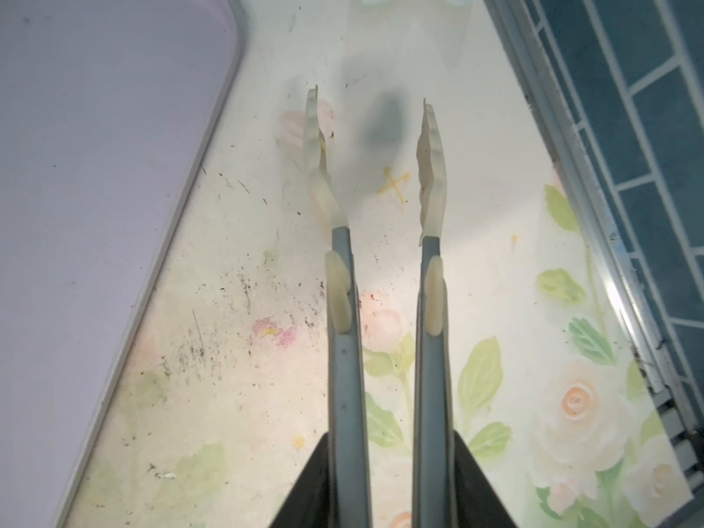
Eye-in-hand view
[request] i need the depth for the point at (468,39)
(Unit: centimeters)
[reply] Around 21.5 centimeters
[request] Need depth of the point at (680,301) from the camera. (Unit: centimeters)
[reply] Around 22.7 centimeters
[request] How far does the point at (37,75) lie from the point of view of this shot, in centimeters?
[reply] Around 20.3 centimeters
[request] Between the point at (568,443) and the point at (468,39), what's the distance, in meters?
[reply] Around 0.290 meters
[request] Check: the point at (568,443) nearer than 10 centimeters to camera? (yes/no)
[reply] No
